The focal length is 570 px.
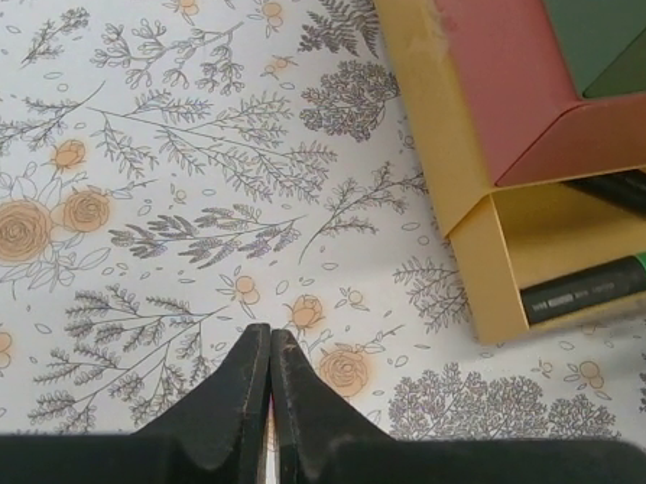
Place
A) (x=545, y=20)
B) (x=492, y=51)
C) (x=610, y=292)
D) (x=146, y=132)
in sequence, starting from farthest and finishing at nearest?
(x=146, y=132)
(x=610, y=292)
(x=492, y=51)
(x=545, y=20)

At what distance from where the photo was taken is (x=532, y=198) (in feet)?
1.179

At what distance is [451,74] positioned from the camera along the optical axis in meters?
0.295

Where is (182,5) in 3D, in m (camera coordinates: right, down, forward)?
(-0.095, -0.160, 0.383)

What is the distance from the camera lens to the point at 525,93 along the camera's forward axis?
231 mm

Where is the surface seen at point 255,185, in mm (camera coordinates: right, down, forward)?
(-42, -34, 345)

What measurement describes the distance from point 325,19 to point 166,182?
159 millimetres

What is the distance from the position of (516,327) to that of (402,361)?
0.066 meters

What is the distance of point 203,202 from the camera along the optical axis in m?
0.337

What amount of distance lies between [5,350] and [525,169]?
28.0 centimetres

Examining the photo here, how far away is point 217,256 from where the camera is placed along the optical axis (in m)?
0.327

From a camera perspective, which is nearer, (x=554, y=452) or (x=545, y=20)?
(x=554, y=452)

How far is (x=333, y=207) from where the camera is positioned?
0.346 metres

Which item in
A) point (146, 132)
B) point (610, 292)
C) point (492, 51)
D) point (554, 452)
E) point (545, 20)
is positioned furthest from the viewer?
point (146, 132)

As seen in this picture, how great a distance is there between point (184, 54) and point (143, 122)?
0.056 meters

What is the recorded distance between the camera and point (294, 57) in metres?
0.379

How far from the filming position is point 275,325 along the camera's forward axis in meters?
0.317

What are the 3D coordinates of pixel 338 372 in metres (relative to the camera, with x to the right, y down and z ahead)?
(0.008, 0.072, 0.313)

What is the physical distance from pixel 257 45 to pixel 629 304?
282 mm

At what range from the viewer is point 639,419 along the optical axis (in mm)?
326

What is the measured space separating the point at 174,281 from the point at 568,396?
233mm

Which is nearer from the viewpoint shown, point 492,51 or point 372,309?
point 492,51

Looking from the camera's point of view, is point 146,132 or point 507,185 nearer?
point 507,185
